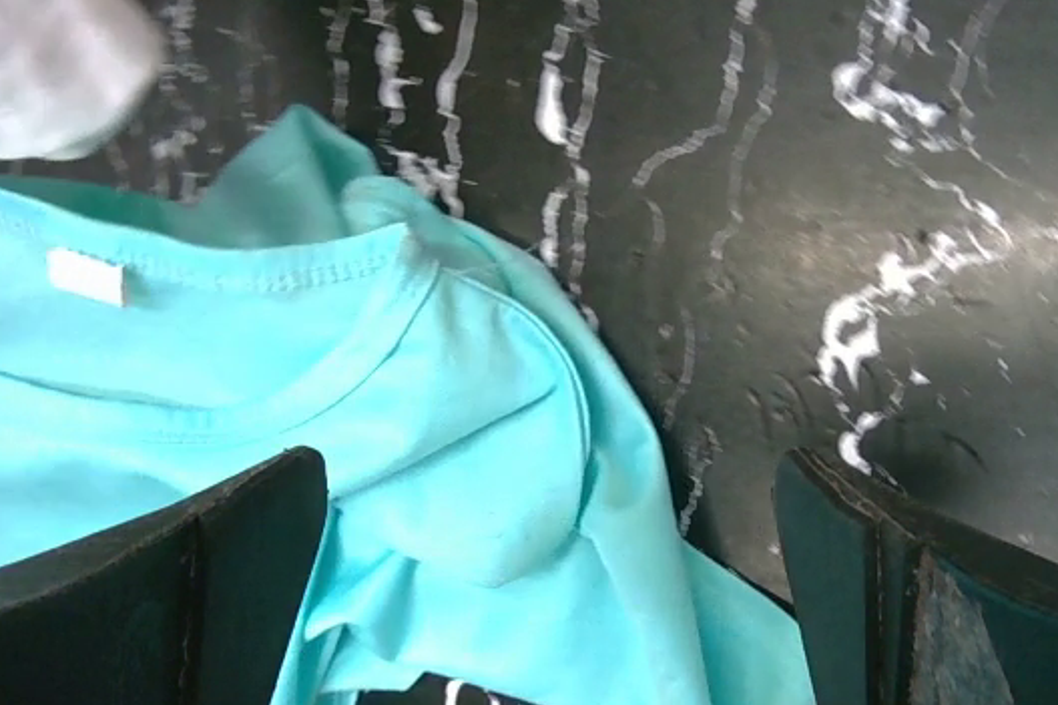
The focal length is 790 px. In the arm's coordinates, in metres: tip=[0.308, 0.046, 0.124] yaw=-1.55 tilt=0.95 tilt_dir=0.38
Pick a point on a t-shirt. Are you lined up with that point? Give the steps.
T-shirt: pixel (251, 404)
Going straight down, the gripper lands at: (715, 419)
Offset right in the image ≈ -0.127 m
Offset up in the image ≈ 0.005 m
Image right, in the arm's axes = (cos(yaw), sin(yaw)) = (cos(-1.55), sin(-1.55)) = (0.021, -1.000)
Image up, in the arm's axes = (-sin(yaw), cos(yaw)) = (1.000, 0.021)
Move = offset right · image right + offset up · image up = -0.127 · (0.021, -1.000) + 0.005 · (1.000, 0.021) = (0.002, 0.127) m
Goal = tip + move = (0.308, 0.046) + (0.002, 0.127) = (0.310, 0.173) m
Distance to move = √(0.002² + 0.127²) = 0.127 m
Lined up (within 0.02 m)? 0.127 ≥ 0.02, so no
